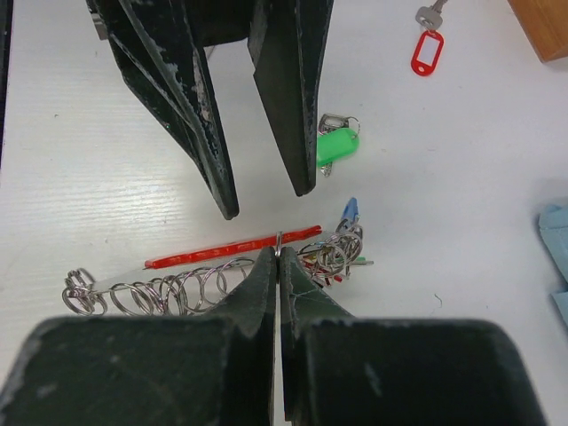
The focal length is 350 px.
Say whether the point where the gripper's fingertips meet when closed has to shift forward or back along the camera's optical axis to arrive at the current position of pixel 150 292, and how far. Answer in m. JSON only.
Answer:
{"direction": "forward", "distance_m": 0.079}

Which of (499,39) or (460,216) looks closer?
(460,216)

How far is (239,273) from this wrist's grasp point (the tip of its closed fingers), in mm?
99

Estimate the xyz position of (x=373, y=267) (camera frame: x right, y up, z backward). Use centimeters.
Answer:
(6.6, -4.0, -25.8)

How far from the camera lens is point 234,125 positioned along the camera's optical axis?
10.45 inches

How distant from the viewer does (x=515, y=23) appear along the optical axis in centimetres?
33.6

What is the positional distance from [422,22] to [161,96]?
0.921 feet

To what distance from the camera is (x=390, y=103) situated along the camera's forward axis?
0.292m

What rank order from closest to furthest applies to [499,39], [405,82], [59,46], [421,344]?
[421,344], [59,46], [405,82], [499,39]

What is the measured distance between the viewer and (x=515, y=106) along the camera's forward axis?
31.3cm

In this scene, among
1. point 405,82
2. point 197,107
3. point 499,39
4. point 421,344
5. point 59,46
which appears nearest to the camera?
point 421,344

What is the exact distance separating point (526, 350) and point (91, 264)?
0.323 m

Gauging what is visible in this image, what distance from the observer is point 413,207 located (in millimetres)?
274

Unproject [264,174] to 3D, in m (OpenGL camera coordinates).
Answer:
(-0.015, 0.030, -0.260)

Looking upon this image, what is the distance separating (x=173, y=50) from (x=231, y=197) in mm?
51

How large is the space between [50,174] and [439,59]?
331 millimetres

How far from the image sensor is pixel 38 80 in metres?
0.250

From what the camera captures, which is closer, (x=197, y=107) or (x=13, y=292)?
(x=197, y=107)

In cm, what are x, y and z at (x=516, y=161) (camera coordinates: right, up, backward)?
(20.3, 4.6, -29.9)

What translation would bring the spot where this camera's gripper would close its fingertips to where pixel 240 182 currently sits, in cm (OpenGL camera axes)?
(-3.0, 4.0, -10.7)

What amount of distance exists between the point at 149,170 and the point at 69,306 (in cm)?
10.3

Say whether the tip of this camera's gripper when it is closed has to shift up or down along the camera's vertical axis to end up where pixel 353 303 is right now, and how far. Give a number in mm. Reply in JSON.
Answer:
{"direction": "down", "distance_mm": 47}

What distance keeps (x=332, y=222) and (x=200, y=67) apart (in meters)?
0.176

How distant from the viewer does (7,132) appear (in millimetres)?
238

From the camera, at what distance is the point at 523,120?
31.1cm

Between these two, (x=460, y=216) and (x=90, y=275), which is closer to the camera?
(x=90, y=275)

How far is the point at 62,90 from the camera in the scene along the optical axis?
0.822 ft
